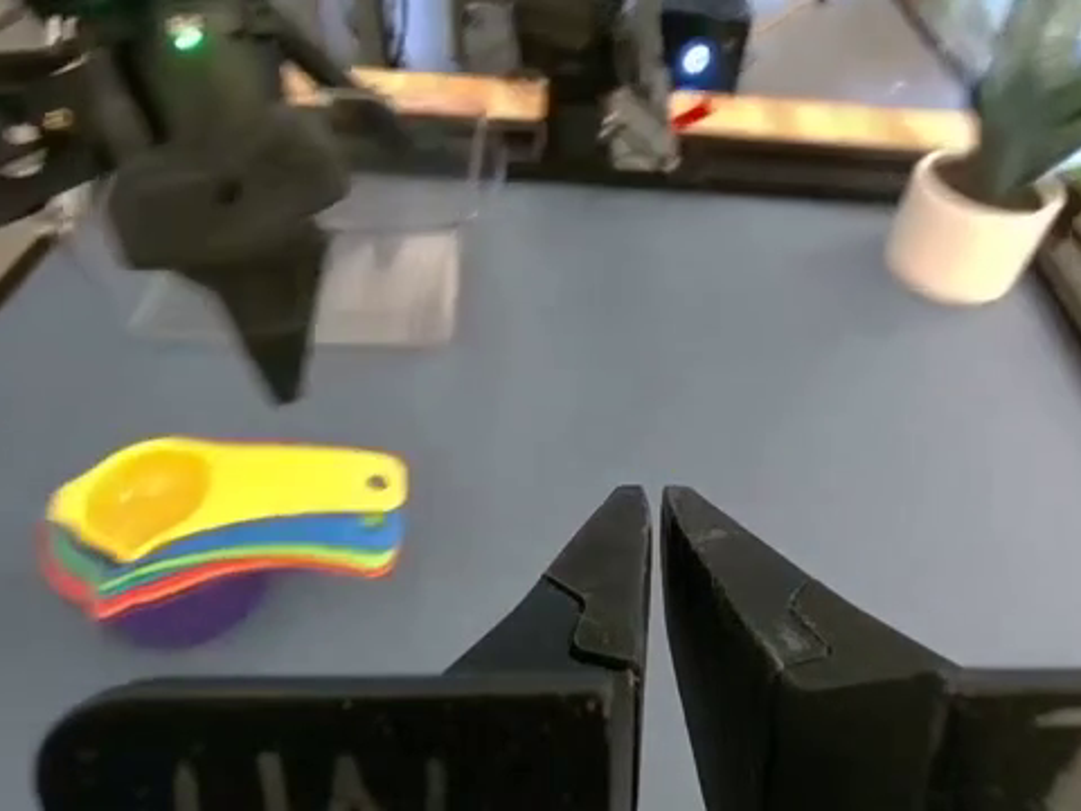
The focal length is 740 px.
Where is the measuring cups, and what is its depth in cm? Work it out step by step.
Pixel: (221, 537)
Edges: (39, 540), (401, 540)
Apparent span = 401 − 39 = 362 px
Real span ≈ 14.0 cm
Depth = focal length × real span ÷ apparent span = 740 × 14.0 ÷ 362 = 28.6 cm
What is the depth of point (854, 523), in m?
0.395
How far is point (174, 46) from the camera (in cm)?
23.0
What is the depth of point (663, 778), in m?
0.302
